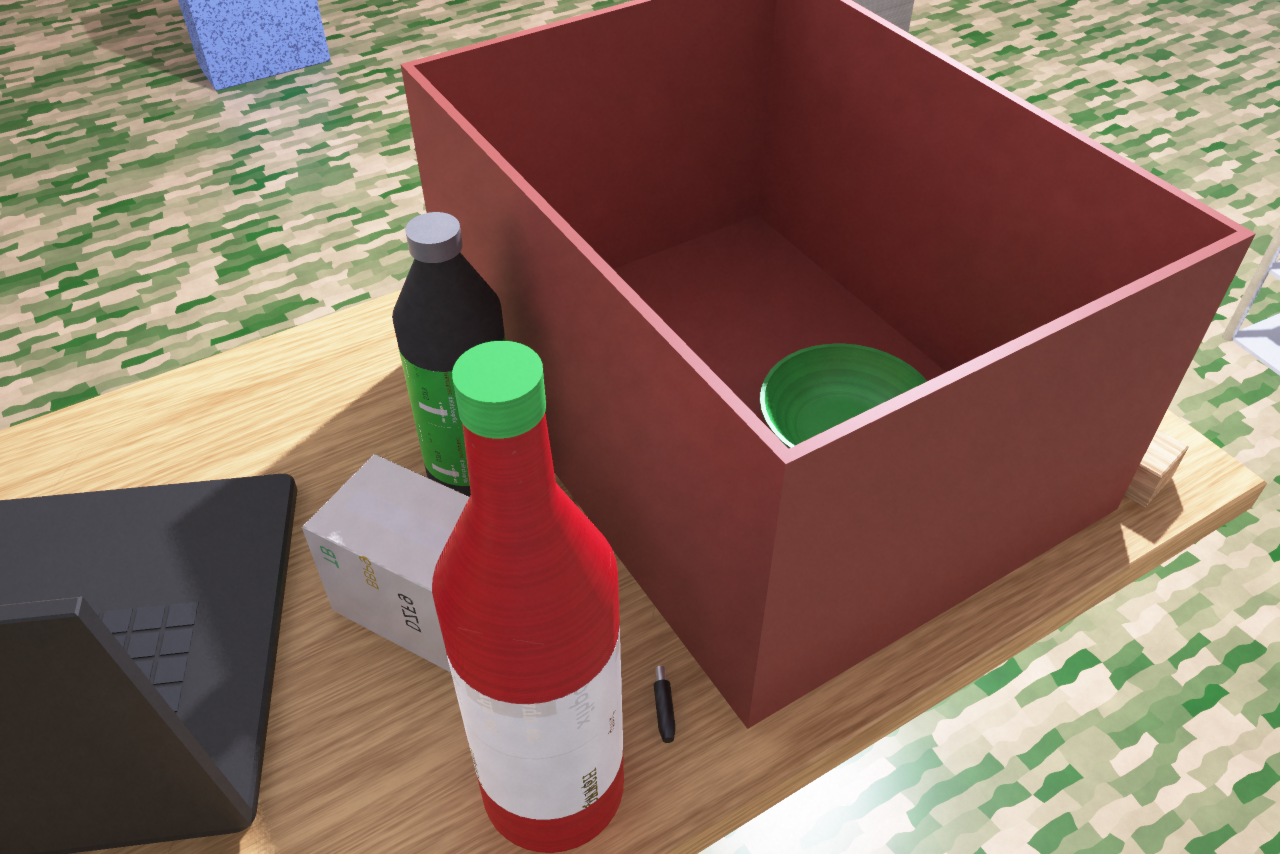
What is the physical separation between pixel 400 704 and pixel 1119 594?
126.9 cm

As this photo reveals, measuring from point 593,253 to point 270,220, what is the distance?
1.869m

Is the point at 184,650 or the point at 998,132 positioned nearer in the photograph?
the point at 184,650

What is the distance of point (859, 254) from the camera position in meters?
0.823

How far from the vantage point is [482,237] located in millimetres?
660

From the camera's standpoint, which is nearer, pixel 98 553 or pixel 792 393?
pixel 98 553

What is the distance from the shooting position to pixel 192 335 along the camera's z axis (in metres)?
1.956

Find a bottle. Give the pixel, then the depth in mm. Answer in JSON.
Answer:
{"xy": [438, 335], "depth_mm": 605}

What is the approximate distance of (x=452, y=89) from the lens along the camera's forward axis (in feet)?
2.270

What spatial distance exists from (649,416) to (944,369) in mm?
336

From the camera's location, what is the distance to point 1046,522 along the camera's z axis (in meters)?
0.641

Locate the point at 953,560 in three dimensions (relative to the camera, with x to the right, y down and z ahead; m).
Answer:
(0.177, 0.075, 0.598)

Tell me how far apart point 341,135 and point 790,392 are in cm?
197.5

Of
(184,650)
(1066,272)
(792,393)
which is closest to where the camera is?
(184,650)

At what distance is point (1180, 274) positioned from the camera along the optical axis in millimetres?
522

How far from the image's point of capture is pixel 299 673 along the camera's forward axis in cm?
61.4

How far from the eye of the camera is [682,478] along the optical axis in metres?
0.531

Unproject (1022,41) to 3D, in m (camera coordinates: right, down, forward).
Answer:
(0.996, -1.004, 2.758)
